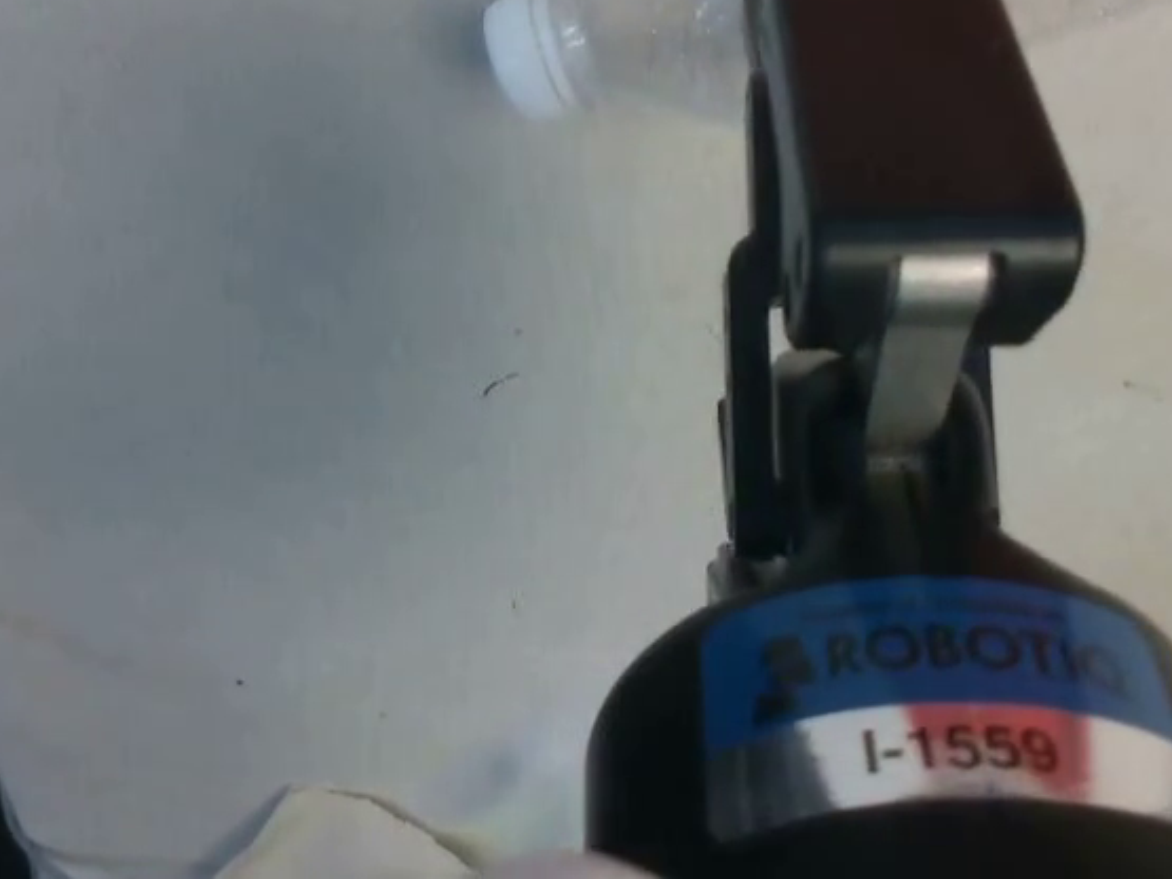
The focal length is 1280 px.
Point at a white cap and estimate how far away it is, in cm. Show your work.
Pixel: (524, 43)
Edge pixels: (492, 67), (563, 46)
Size in pixels = √((563 − 492)² + (67 − 46)²) = 74 px
Physical size ≈ 1.9 cm
Distance = focal length × physical size / size in pixels = 1280 × 1.9 / 74 = 32.9 cm
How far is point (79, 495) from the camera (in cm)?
48.8
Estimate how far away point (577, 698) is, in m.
0.59
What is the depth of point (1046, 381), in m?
0.46
